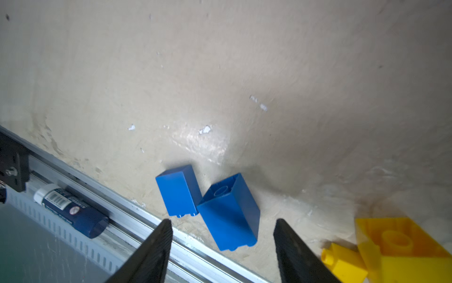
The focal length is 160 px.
<question>What's the left-right separation from the fingertips to the yellow container at (404, 256)? Answer in a sentence.</question>
<answer>With respect to the gripper tips, the lateral displacement of the yellow container at (404, 256) is 10.2 centimetres to the right.</answer>
<question>By how much, and which way, is the yellow lego at (342, 260) off to the side of the gripper? Answer in a sentence.</question>
<answer>The side offset from the fingertips to the yellow lego at (342, 260) works out to 8.7 centimetres to the right.</answer>
<question>Need the vertical delta between the gripper's pointing axis and the yellow container at (404, 256) in tool coordinates. Answer in a sentence.</question>
<answer>To line the gripper up with the yellow container at (404, 256) in its own frame, it must move 0.8 centimetres down.</answer>
